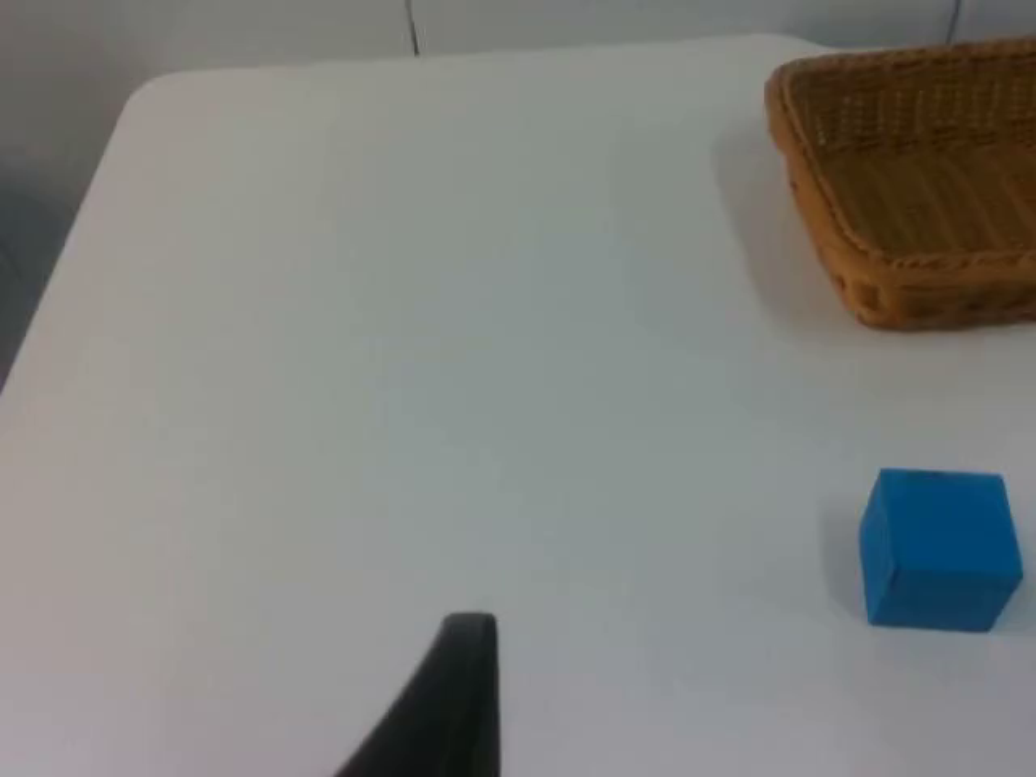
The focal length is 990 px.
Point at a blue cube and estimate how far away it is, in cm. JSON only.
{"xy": [939, 549], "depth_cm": 39.6}
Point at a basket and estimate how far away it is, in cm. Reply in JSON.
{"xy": [907, 292], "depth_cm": 48.2}
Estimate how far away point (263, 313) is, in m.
0.575
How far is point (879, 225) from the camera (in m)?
0.574
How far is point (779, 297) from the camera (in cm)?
56.0
